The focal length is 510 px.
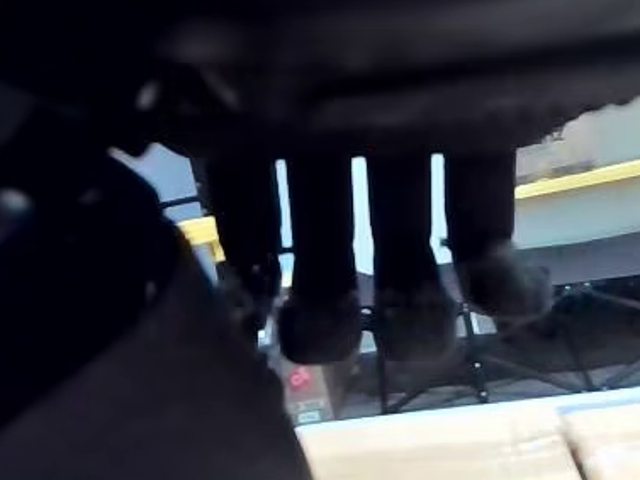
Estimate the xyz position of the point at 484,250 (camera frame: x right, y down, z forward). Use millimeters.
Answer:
(34, 2, 104)

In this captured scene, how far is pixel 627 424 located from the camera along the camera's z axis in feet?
1.15

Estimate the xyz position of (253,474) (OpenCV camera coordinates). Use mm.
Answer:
(-8, 27, 59)

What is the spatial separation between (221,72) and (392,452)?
368 mm

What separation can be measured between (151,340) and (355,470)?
1.122ft

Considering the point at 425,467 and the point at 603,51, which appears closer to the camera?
the point at 603,51

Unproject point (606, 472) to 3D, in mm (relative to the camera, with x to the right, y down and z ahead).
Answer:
(175, 142, 307)

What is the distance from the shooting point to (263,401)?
64mm

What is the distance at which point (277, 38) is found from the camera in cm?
5.1

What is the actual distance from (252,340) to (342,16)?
0.04m

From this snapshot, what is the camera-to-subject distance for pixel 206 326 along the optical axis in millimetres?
60

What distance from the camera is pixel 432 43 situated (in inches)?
2.07

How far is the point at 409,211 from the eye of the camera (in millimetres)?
98

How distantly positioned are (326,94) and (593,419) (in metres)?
0.39

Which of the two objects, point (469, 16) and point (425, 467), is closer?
point (469, 16)

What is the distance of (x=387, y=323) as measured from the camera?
0.10 m

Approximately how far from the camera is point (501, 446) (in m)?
0.35

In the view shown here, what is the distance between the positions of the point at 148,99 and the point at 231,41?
0.041 ft

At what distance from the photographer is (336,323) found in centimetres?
9.6
